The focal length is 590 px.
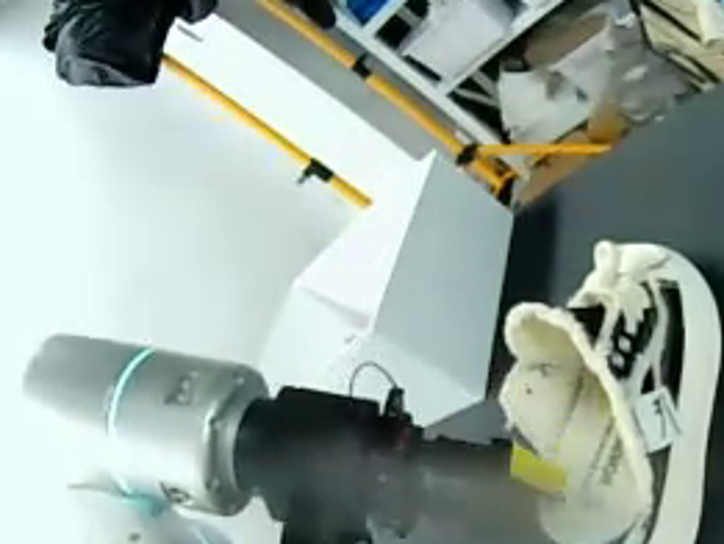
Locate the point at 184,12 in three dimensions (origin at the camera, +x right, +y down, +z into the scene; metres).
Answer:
(-0.723, -0.968, 1.981)

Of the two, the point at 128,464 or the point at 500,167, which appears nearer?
the point at 128,464

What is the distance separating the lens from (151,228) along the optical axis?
185.0 cm

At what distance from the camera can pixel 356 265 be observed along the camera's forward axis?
0.896 meters

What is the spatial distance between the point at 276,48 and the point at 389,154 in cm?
67.3

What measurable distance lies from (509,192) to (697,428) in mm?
2217

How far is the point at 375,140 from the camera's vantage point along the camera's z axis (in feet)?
7.889

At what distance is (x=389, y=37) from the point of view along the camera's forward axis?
2.573 meters

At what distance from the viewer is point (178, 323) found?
69.30 inches

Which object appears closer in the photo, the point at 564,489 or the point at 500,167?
the point at 564,489

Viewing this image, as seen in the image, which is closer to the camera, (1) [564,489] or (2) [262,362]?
(1) [564,489]

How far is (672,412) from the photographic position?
1.027ft

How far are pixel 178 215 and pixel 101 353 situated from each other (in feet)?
5.340

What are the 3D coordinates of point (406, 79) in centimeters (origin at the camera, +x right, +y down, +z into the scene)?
(14.7, -85.2, 251.5)

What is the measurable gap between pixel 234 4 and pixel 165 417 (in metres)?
2.257

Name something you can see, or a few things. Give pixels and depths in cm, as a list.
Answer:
- shoe (625, 406): 29.8 cm
- white box (417, 281): 59.4 cm

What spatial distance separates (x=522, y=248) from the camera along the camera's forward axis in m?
0.689

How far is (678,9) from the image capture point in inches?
61.91
